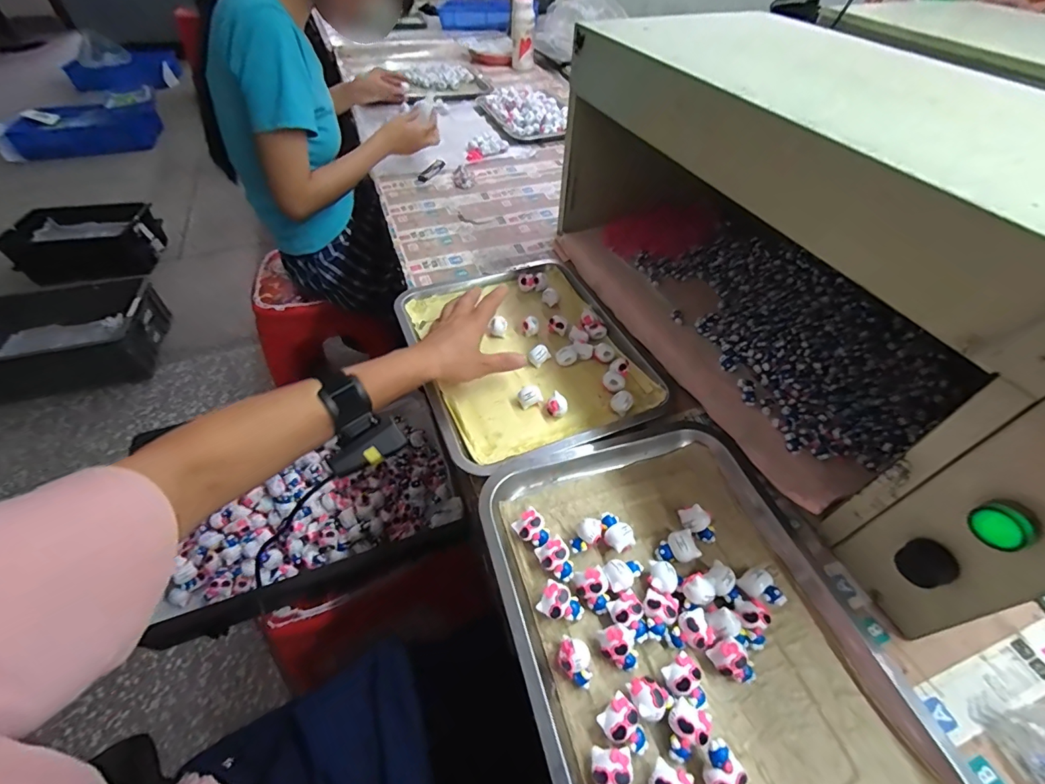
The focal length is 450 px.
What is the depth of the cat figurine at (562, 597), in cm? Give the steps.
Endpoints: (541, 594), (583, 613)
Physical size ≈ 3.6 cm
Apparent size = √((583 - 541)² + (613 - 594)²) = 46 px
Distance from the camera = focal length · physical size / apparent size = 450 · 3.6 / 46 = 35.2 cm
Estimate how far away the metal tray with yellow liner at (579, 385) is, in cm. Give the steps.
Endpoints: (447, 450), (663, 378)
Physical size ≈ 28.4 cm
Apparent size = √((663 - 447)² + (450 - 378)²) = 228 px
Distance from the camera = focal length · physical size / apparent size = 450 · 28.4 / 228 = 56.1 cm
